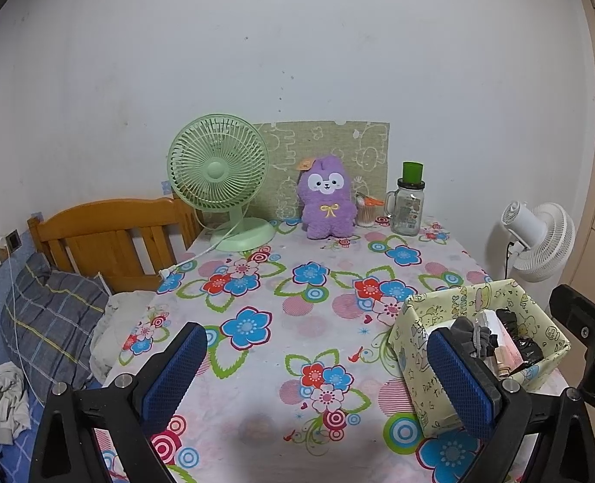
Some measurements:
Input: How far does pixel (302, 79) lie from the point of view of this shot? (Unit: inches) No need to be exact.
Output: 24
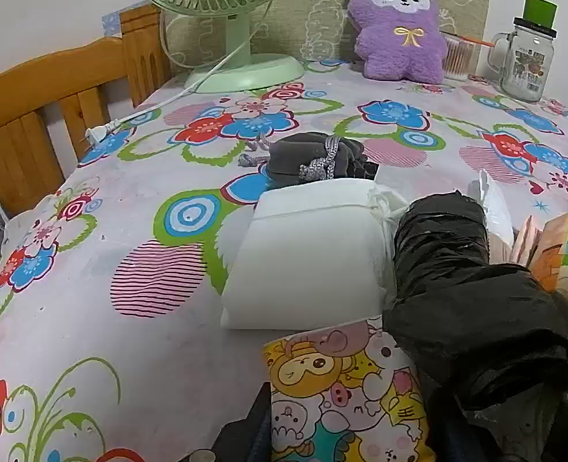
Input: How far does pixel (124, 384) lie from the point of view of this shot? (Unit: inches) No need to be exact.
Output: 5
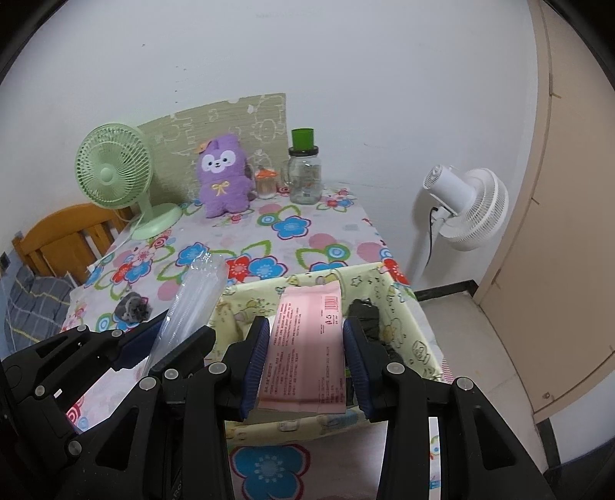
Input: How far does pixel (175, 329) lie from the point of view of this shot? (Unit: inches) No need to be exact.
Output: 5
